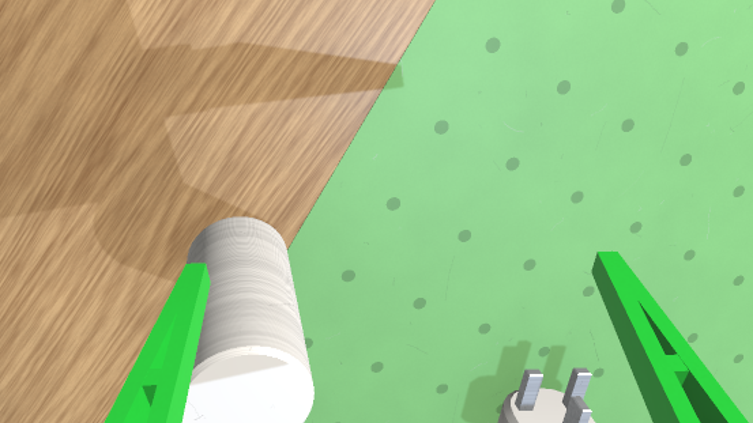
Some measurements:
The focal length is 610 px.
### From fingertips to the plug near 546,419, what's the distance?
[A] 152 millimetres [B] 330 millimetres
A

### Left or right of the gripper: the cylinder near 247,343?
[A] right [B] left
B

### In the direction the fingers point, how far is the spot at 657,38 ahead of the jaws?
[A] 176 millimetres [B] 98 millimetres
B

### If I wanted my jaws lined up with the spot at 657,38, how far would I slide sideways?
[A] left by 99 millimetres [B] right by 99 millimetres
B

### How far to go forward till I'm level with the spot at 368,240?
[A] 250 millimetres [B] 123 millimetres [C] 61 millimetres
C

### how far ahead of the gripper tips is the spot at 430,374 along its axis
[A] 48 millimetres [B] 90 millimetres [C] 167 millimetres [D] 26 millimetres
A

